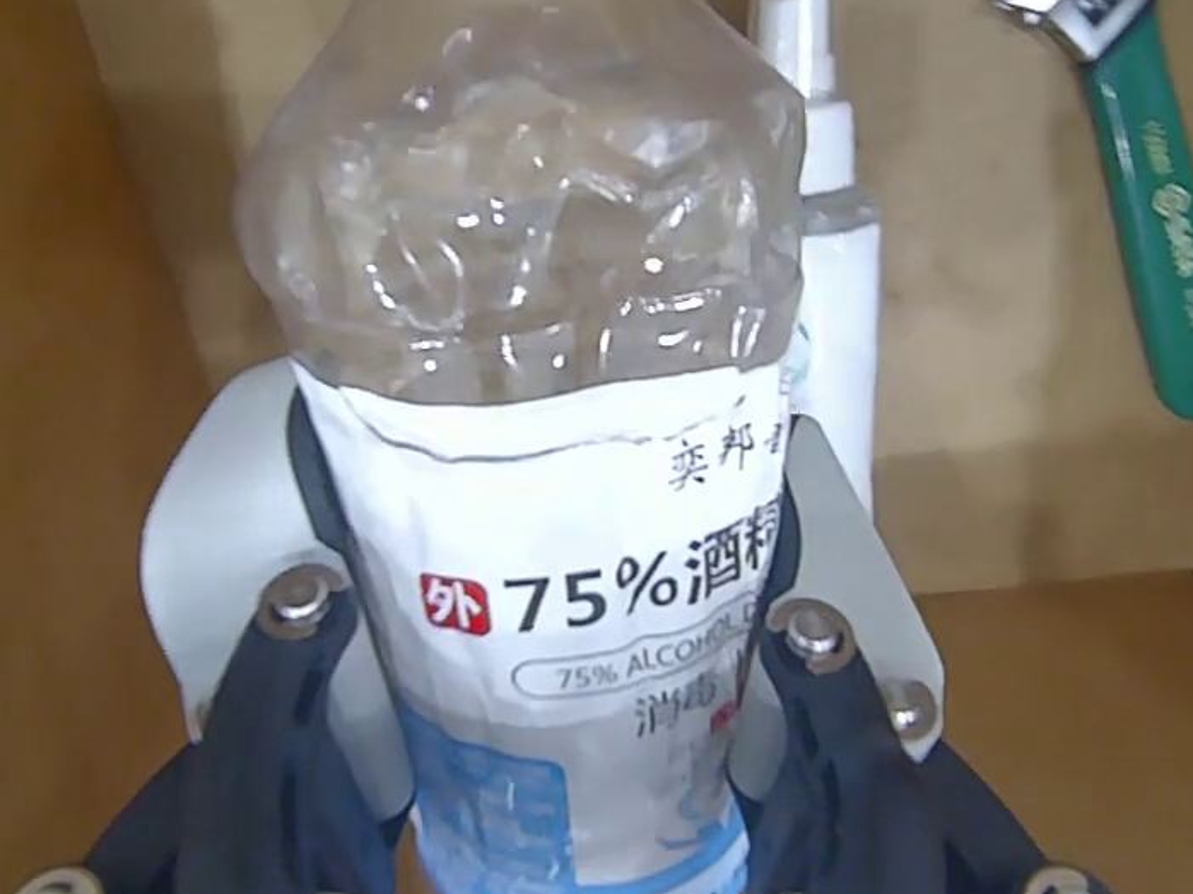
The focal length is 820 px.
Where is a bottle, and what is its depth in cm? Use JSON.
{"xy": [520, 211], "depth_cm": 7.3}
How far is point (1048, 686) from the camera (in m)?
0.22
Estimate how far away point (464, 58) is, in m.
0.07
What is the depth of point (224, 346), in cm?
23.1
